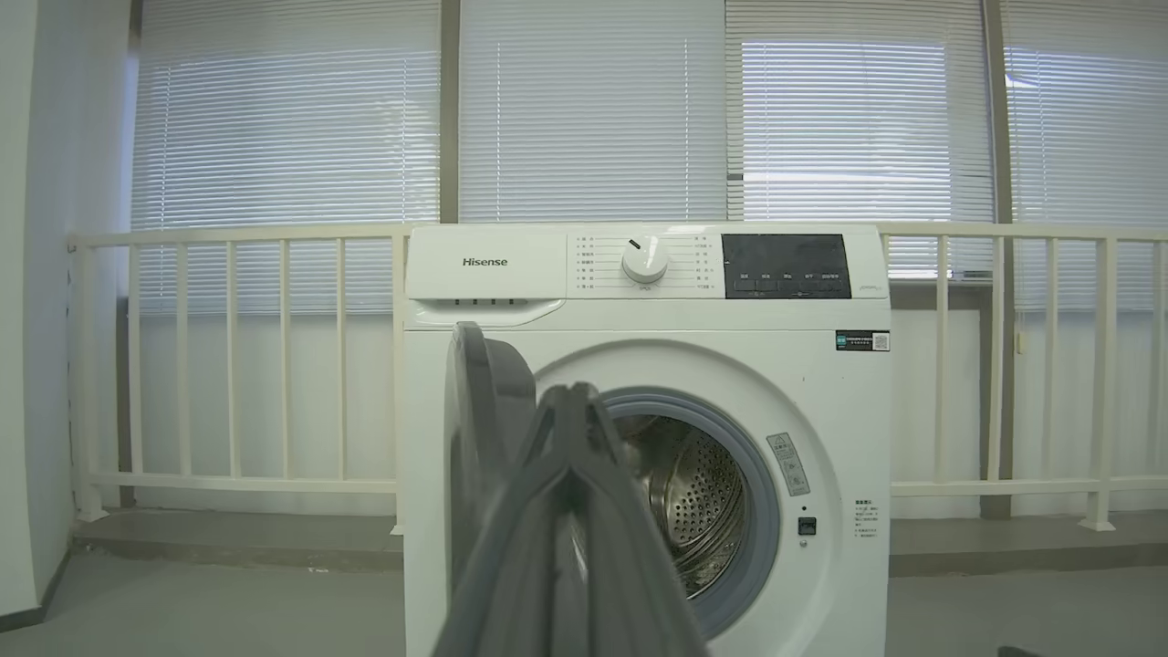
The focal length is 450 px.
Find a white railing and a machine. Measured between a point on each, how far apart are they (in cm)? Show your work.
White railing: at (227, 364), depth ≈ 125.8 cm
Machine: at (639, 275), depth ≈ 51.9 cm
Gap across the image ≈ 108.5 cm
Depth gap = 125.8 − 51.9 = 73.9 cm
Straight-line distance = √(gap across the image² + depth gap²) = √(108.5² + 73.9²) = 131.3 cm
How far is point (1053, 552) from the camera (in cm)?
109.9
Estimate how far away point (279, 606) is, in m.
1.038
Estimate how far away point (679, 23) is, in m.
1.306
